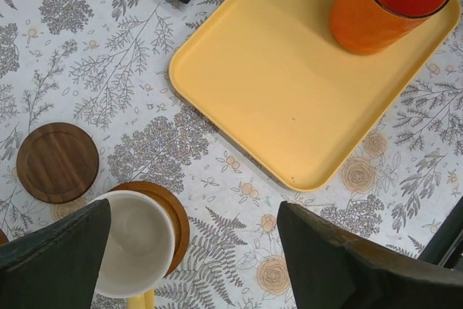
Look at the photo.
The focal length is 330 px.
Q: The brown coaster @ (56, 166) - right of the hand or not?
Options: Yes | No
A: No
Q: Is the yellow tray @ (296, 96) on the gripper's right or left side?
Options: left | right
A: right
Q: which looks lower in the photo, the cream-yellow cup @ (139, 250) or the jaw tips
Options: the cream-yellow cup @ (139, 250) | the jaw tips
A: the cream-yellow cup @ (139, 250)
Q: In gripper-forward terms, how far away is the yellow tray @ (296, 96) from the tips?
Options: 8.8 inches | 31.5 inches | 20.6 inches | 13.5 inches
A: 8.8 inches
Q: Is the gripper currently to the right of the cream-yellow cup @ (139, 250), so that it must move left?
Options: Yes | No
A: Yes
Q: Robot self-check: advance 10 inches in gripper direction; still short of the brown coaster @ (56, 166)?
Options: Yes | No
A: No
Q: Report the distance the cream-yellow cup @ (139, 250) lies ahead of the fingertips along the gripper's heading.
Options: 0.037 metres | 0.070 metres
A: 0.070 metres
